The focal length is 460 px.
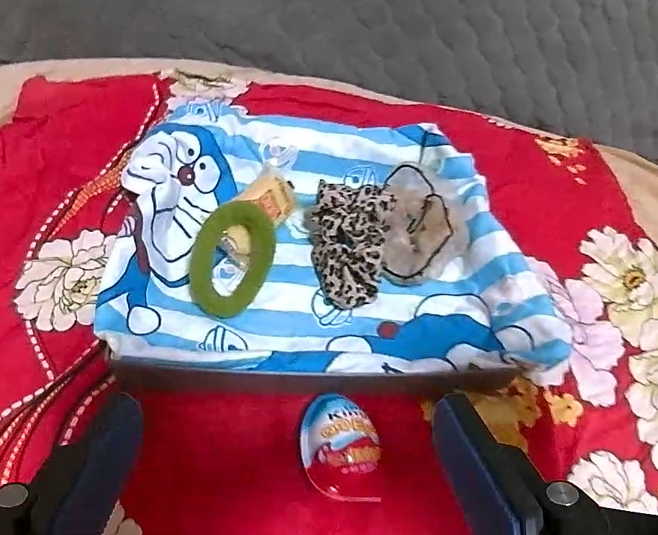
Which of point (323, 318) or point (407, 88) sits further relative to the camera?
point (407, 88)

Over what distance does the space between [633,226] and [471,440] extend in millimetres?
555

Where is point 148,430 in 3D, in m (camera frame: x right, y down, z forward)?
(-0.118, 0.108, 0.276)

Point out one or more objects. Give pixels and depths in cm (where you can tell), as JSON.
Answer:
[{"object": "green fuzzy ring", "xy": [231, 259]}, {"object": "blue-striped cartoon cloth", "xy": [418, 317], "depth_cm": 37.3}]

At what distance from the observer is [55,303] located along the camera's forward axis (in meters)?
0.30

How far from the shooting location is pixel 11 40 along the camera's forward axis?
49.9 centimetres

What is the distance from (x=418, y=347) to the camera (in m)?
0.35

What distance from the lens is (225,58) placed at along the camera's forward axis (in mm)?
592

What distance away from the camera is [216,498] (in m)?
0.26

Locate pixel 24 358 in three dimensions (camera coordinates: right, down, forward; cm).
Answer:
(-21.1, 6.3, 26.7)

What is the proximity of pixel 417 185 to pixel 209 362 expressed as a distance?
0.24 m

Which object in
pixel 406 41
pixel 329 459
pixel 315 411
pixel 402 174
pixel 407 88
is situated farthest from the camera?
pixel 407 88

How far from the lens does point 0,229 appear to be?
32.3 cm

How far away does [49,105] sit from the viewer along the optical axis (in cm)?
44.4

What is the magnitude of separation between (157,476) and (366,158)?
333mm

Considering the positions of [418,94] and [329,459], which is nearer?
[329,459]

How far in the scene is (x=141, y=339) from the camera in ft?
0.91

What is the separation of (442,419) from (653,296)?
0.46 metres
